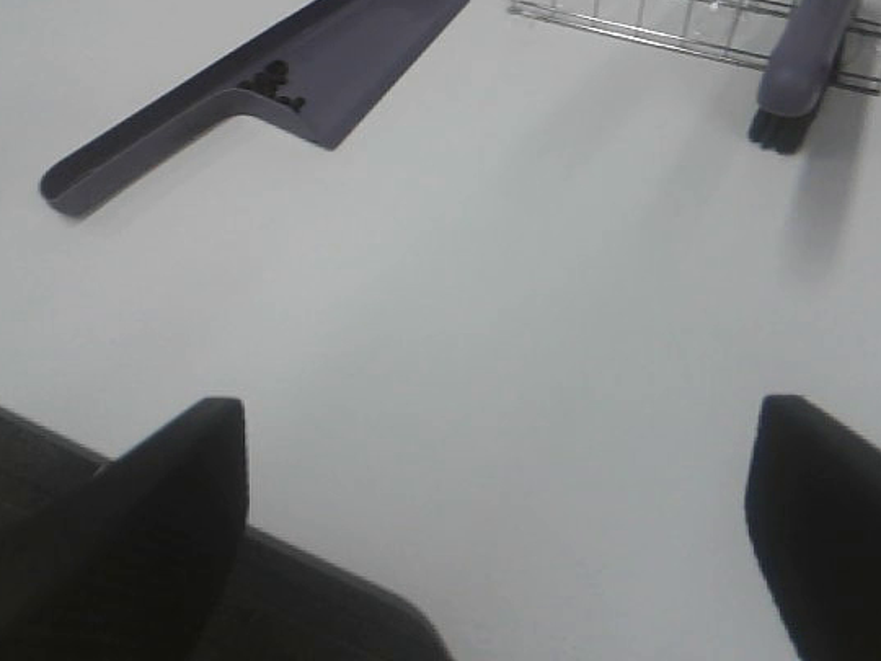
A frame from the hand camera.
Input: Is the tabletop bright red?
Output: No, it's white.
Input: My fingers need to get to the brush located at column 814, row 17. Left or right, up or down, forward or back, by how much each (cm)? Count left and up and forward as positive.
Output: [-18.7, +2.5, +37.6]
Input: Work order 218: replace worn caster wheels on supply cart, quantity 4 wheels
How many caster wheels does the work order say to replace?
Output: The work order says to replace 4 wheels.
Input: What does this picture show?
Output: It shows a dustpan holding a few small dark bits, a brush and part of a wire rack on a white table, with dark gripper fingers at the edges.
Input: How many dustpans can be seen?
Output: There is one dustpan.
